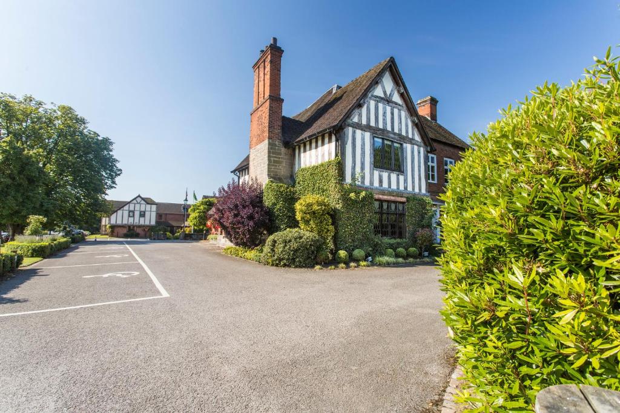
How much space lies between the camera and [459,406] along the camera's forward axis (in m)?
2.53

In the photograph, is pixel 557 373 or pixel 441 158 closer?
pixel 557 373

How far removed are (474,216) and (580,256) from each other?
63 centimetres

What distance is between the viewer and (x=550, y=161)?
72.5 inches

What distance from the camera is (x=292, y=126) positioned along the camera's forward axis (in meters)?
16.2

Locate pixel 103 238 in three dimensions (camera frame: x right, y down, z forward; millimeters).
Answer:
(-33195, 5152, 44688)

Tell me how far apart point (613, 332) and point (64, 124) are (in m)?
40.5

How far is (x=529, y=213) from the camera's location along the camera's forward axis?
1814 millimetres

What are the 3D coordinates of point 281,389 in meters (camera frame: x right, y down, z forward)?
(-0.29, 1.87, 2.85)

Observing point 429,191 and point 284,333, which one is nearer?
point 284,333

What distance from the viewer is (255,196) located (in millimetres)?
14016

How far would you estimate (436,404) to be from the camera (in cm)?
262

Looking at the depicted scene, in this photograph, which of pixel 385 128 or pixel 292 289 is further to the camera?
pixel 385 128

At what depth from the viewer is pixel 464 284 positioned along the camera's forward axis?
203cm

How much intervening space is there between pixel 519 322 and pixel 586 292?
17.5 inches

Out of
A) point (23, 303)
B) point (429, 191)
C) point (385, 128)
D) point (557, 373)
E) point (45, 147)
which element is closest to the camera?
point (557, 373)

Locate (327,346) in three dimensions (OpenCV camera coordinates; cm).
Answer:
(25, 195, 387)

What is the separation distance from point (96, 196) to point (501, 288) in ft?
127

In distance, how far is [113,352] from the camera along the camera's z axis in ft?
11.9

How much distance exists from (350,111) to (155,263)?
1095 cm

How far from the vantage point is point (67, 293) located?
6609 mm

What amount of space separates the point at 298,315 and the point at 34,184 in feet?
79.6

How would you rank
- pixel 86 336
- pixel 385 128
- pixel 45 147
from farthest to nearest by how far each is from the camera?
pixel 45 147
pixel 385 128
pixel 86 336
